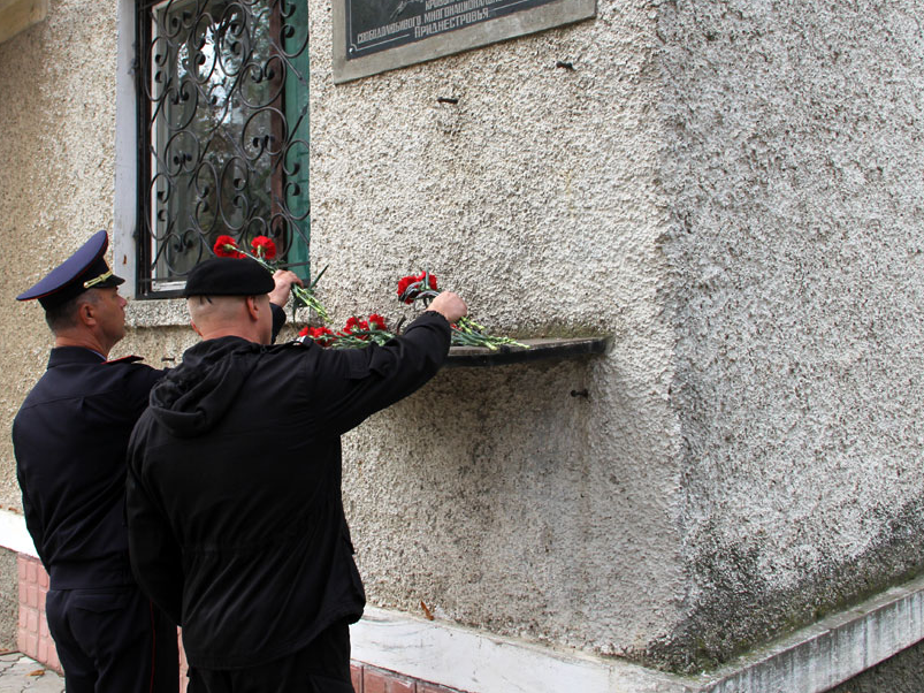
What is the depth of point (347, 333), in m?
2.750
